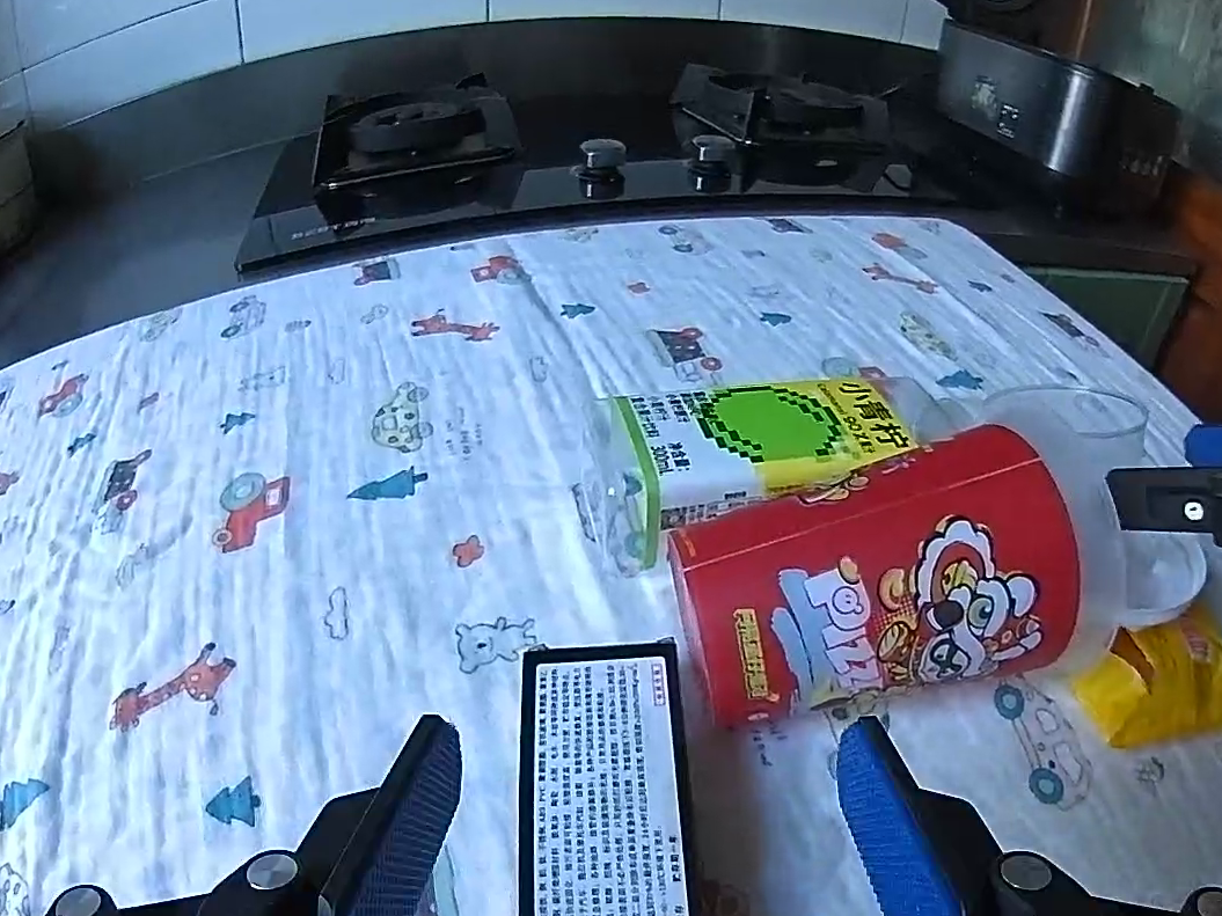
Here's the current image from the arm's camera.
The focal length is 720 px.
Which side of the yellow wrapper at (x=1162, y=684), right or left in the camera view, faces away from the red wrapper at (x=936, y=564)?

right

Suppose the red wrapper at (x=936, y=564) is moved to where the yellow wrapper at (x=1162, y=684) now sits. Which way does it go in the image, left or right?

right

